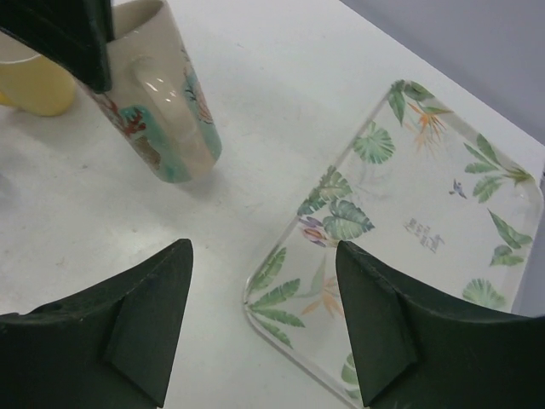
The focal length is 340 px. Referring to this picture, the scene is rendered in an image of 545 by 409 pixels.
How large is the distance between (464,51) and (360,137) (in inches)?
10.03

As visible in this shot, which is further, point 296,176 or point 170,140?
point 296,176

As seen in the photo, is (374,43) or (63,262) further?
(374,43)

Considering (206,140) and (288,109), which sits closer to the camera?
(206,140)

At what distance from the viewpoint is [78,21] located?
0.636ft

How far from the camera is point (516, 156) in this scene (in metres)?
0.56

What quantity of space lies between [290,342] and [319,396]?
65 millimetres

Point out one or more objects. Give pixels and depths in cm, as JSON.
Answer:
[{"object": "mug", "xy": [183, 128], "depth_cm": 24.4}]

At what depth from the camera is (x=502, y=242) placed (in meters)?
0.49

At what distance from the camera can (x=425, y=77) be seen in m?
0.56

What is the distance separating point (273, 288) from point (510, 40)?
50.9cm

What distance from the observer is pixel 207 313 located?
1.185 feet

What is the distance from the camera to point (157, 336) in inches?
3.95

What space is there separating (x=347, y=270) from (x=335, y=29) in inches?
20.65

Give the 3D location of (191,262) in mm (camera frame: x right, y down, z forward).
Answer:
(-35, 25, 146)

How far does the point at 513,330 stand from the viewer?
0.145ft

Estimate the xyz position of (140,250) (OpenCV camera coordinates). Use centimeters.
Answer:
(-14.2, 5.2, 36.4)

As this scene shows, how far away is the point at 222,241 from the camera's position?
39.0cm
